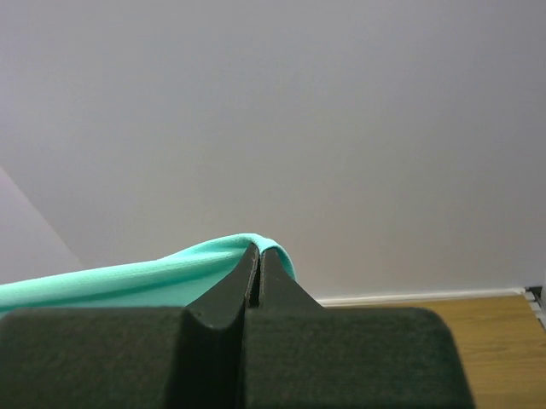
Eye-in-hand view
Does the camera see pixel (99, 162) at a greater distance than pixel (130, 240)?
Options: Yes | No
No
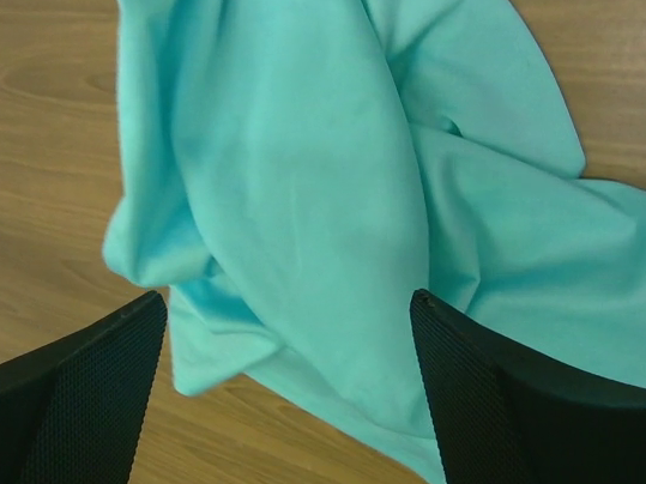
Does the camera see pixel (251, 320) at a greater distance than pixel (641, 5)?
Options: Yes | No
Yes
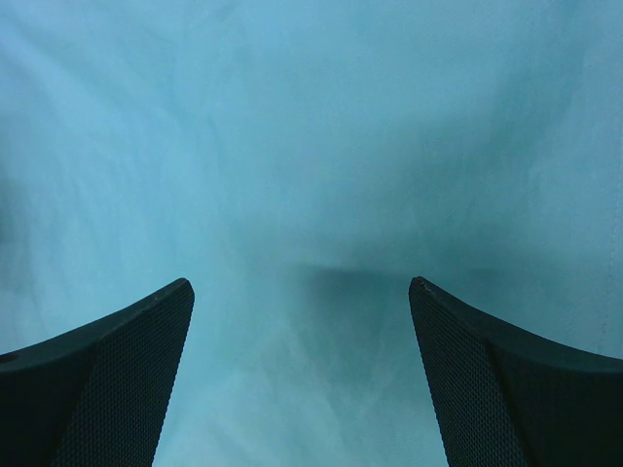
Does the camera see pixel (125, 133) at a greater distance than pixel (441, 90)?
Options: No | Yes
Yes
